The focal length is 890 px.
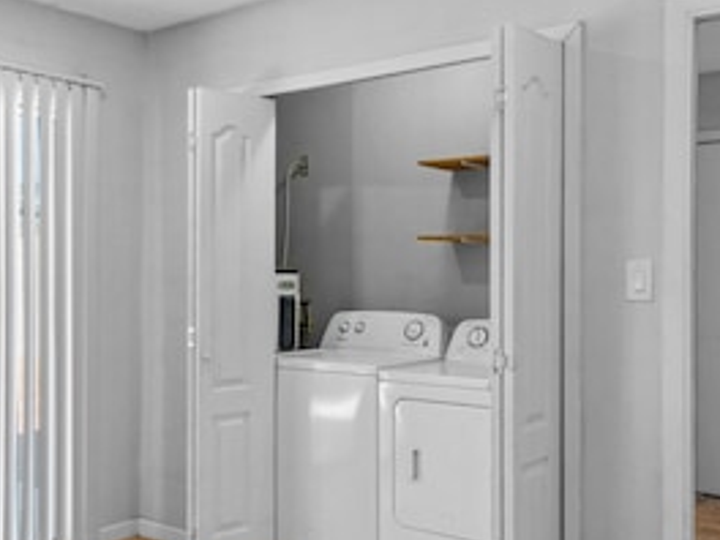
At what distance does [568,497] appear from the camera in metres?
2.94

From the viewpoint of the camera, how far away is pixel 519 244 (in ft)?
9.00

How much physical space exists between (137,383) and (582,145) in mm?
2443

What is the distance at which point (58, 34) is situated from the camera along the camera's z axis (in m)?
3.94

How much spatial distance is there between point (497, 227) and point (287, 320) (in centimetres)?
160

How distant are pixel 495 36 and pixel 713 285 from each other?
3160mm

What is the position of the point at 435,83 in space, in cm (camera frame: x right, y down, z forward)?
(35, -88, 434)

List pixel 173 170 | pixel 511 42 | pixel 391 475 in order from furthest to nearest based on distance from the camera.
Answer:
pixel 173 170, pixel 391 475, pixel 511 42

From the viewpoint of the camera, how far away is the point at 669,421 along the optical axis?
2.76m

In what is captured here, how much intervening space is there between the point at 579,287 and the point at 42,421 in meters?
2.31

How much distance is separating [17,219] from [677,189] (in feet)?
8.37

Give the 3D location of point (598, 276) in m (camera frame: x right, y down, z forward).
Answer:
(0.76, 0.03, 2.93)

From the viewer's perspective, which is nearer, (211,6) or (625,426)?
(625,426)

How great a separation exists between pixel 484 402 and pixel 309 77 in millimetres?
1528

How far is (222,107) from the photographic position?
3697 mm

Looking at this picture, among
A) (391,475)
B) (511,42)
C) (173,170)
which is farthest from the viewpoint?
(173,170)

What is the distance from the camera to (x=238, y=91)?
385 centimetres

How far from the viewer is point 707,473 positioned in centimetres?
532

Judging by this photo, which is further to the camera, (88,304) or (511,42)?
(88,304)

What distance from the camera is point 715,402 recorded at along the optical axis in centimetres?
531

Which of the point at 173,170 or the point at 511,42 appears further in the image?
the point at 173,170

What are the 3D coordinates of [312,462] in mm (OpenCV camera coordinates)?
(-207, 821, 3725)

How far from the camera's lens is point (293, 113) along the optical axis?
4780 mm
